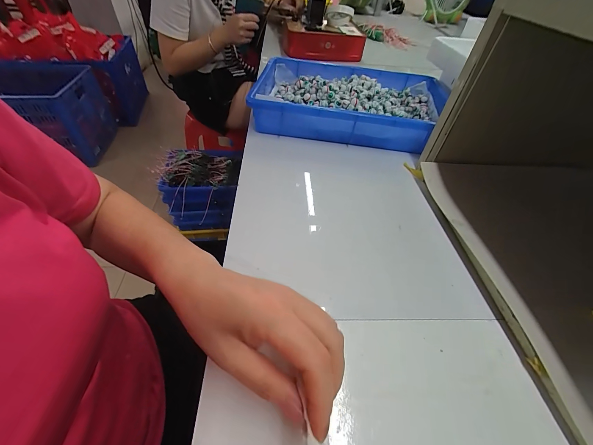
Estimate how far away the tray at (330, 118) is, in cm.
53.1
